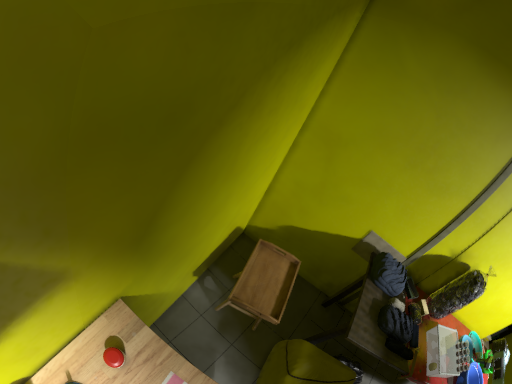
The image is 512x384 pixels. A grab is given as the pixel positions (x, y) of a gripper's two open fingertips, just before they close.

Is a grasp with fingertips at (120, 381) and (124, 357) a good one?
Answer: No

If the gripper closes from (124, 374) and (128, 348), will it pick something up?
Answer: No

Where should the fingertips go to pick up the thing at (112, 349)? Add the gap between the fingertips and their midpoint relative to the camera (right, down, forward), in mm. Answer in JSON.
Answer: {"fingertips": [[112, 370], [118, 345]], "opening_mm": 80, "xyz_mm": [-393, 463, 482]}

